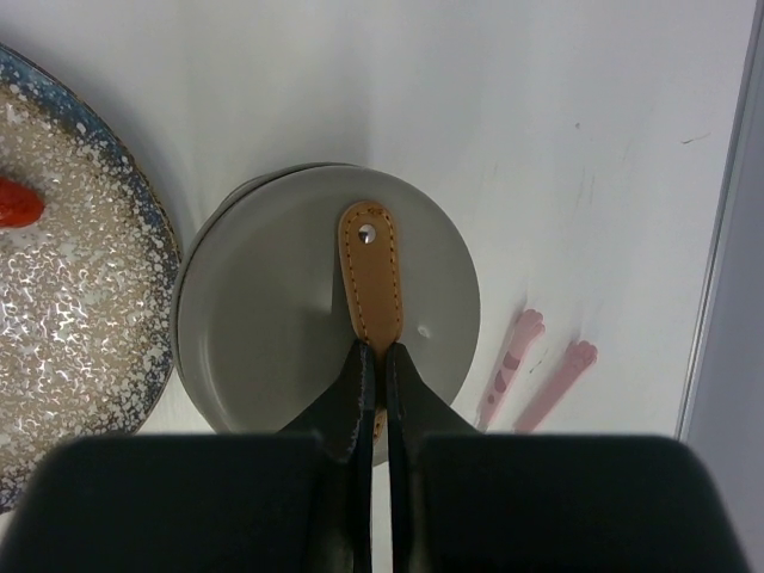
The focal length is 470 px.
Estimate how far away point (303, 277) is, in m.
0.15
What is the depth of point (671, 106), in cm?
37.3
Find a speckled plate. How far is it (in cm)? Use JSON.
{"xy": [88, 273], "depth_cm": 26.9}
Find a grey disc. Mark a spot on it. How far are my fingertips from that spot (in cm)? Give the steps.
Where the fingertips would meet: at (381, 352), depth ≈ 14.9 cm
Grey disc: at (264, 333), depth ≈ 14.7 cm
Forward = object depth - fingertip depth = 14.7 - 14.9 = -0.2 cm
Right of the fingertips ≈ -3.7 cm
Down from the fingertips ≈ -0.6 cm
Total distance = √(forward² + right² + down²) = √((-0.2)² + (-3.7)² + (-0.6)²) = 3.8 cm
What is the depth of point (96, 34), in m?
0.25
